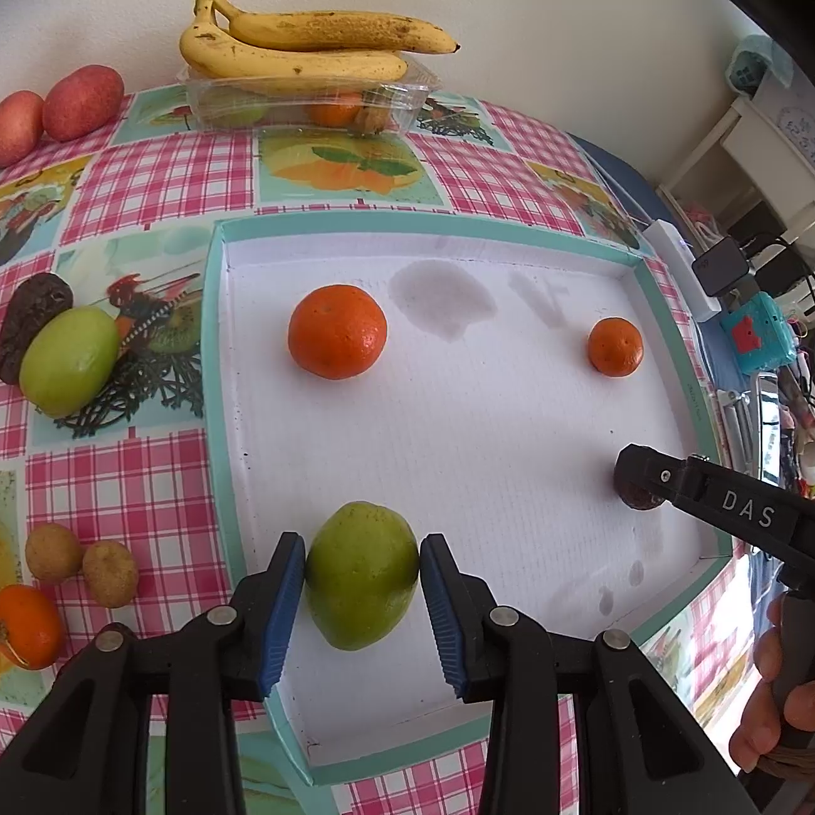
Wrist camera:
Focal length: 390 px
**camera to the tray seen at x=488, y=431 distance pls
Measure in inches. Return JSON.**
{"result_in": 6.8}

**Depth comparison between the tangerine seen at x=338, y=326 and the green fruit seen at x=363, y=562: which is farther? Return JSON.**
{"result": "tangerine"}

**Wider than 0.65 in? I mean the tangerine seen at x=338, y=326. Return JSON.**
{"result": true}

